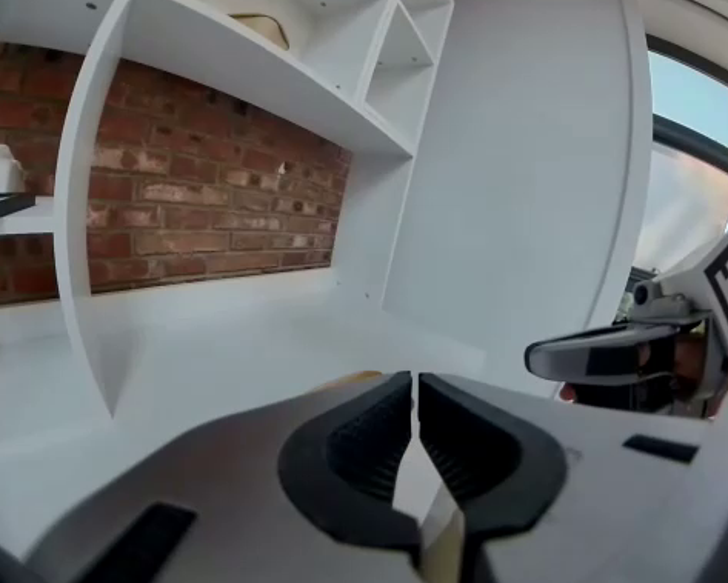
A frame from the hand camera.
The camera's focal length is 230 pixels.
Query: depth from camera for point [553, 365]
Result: 133 mm
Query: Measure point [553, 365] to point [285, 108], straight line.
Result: 648 mm
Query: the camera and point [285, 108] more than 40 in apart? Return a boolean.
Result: false
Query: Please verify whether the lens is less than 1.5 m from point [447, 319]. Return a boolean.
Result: true
